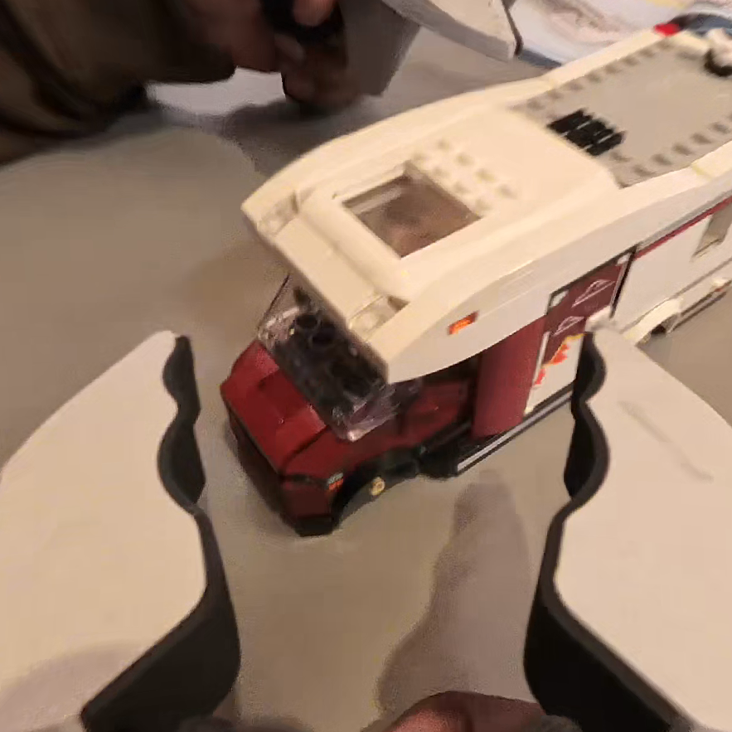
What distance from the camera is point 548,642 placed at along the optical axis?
0.235ft

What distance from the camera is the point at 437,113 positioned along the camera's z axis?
0.594ft

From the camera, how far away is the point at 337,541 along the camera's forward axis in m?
0.192

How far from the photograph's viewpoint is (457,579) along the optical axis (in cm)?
18.4

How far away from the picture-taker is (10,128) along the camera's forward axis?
0.311 metres
